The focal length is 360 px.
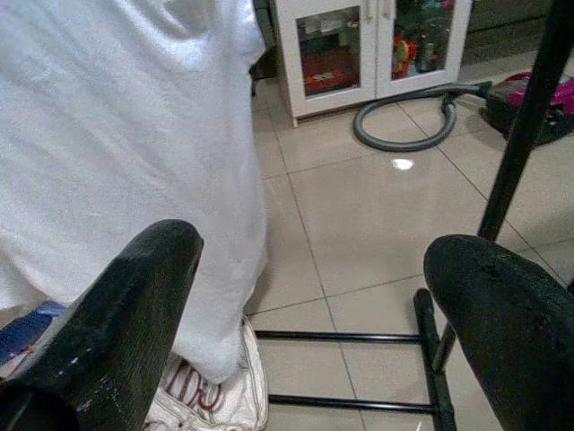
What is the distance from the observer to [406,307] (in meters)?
0.833

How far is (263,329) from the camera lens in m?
0.857

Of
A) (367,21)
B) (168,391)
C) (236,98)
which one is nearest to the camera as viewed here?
(236,98)

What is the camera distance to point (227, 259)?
593mm

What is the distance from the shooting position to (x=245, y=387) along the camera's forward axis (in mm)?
717

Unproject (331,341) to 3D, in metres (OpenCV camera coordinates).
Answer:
(0.098, 0.289, 0.809)

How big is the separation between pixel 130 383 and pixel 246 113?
45.7cm

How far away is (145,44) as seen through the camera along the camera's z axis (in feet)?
1.224

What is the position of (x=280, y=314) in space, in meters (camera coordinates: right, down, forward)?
(-0.017, 0.249, 0.882)

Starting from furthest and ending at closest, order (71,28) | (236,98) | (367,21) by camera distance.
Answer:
(367,21) > (236,98) > (71,28)

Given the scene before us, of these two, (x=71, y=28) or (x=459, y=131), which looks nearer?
(x=71, y=28)

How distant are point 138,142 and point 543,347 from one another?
42.7 centimetres

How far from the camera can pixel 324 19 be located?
1262 millimetres

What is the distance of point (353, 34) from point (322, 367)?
111.6 cm

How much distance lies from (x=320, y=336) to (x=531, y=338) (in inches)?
31.00

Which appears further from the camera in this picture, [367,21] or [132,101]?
[367,21]

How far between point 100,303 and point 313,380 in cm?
77.7

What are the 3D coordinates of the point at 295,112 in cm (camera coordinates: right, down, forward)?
(3.2, -38.6, 141.5)

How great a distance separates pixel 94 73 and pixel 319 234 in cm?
76.1

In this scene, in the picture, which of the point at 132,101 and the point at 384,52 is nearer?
the point at 132,101

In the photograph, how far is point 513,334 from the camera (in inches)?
2.74

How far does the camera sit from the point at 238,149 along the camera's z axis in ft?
1.654

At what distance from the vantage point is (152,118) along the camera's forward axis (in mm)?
411
